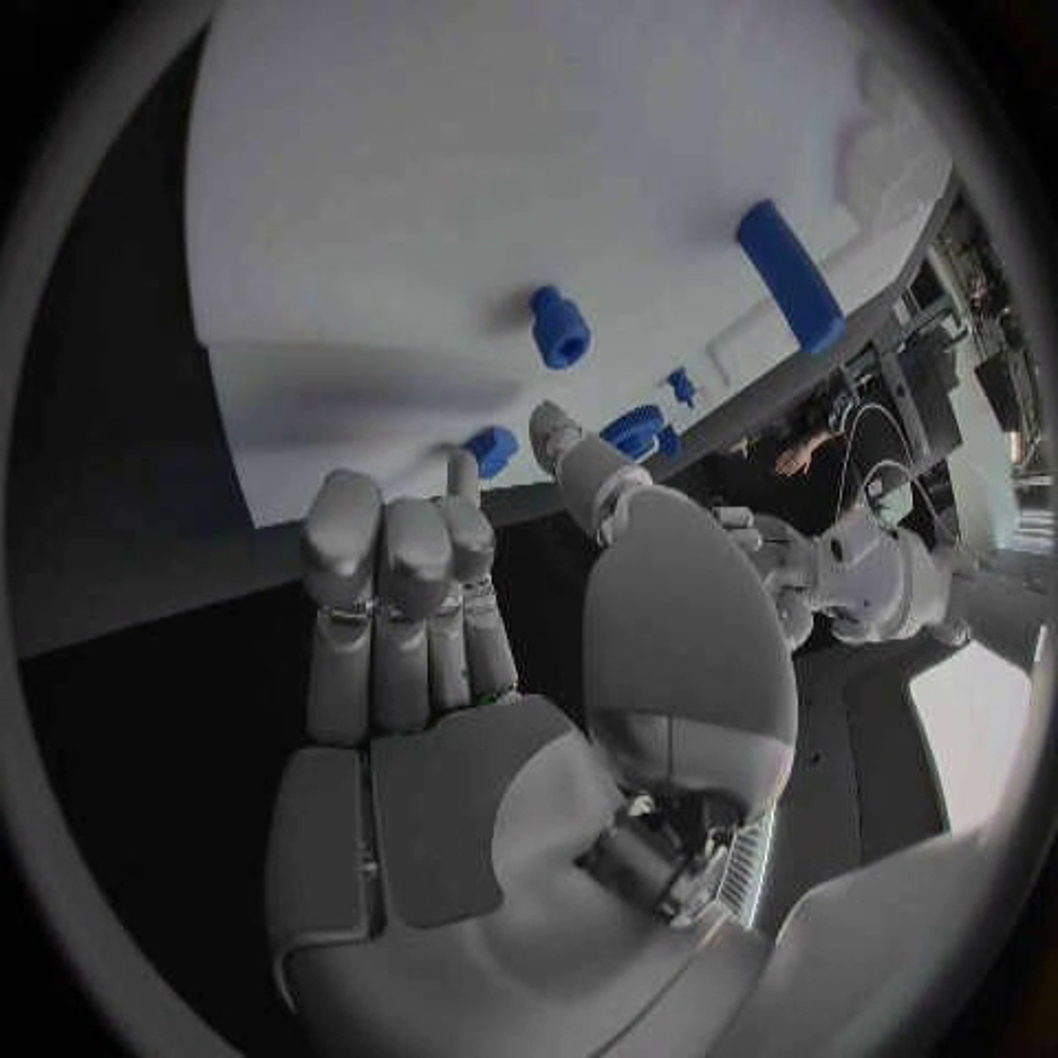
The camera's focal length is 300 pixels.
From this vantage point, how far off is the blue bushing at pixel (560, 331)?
About 6.3 cm
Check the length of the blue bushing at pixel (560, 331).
About 1.7 cm
